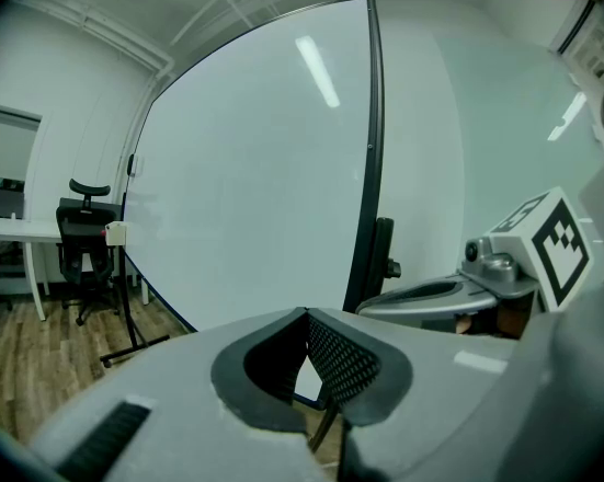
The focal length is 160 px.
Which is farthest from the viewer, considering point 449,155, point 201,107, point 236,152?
point 449,155

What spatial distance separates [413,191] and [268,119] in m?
0.656

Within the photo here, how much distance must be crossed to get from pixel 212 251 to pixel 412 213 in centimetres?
75.2

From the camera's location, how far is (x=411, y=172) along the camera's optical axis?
0.620 metres

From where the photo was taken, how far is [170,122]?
0.484 meters

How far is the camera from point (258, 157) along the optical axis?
29.9 cm

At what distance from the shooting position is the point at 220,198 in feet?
1.109

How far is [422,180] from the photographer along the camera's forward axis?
1.979ft

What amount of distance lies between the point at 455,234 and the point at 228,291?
2.813 ft

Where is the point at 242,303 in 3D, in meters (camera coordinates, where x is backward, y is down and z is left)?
(-0.327, 0.132, 0.123)

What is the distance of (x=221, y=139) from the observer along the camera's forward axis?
0.339m

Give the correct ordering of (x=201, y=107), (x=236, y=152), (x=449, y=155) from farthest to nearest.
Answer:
(x=449, y=155)
(x=201, y=107)
(x=236, y=152)

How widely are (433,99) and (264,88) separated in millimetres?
891

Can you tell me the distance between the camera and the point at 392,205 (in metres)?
0.659

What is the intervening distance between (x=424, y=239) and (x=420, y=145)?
44.0cm

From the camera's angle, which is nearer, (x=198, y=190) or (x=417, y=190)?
(x=198, y=190)

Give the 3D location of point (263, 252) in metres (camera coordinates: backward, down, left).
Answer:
(-0.307, 0.022, 0.072)

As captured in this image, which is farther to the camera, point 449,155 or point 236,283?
point 449,155

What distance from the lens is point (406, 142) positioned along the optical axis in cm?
61.7

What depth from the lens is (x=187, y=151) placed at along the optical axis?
1.328 feet

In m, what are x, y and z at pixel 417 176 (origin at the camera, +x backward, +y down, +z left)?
(-0.612, -0.280, -0.513)

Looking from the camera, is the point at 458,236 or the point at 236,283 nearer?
the point at 236,283

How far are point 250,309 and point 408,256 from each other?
652 millimetres
